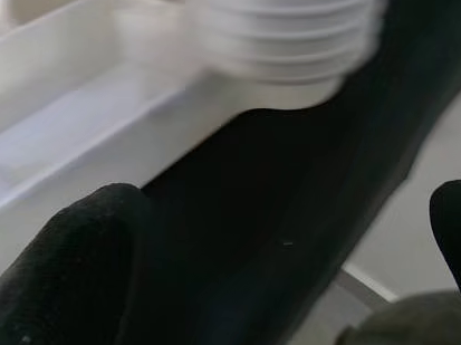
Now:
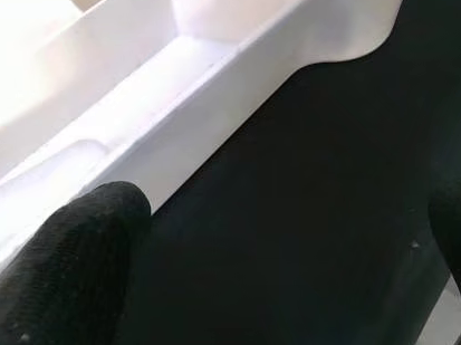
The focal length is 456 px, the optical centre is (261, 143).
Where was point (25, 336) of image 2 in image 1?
on the gripper
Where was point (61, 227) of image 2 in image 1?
on the gripper
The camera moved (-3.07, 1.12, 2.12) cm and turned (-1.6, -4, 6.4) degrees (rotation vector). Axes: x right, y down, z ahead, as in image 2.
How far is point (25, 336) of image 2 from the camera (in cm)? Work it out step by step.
Same point in image 1: it moves with the camera, so can't triangulate
Depth by eye ≈ 5.7 cm
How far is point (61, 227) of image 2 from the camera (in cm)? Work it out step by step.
Same point in image 1: it moves with the camera, so can't triangulate
Depth by eye ≈ 7.5 cm
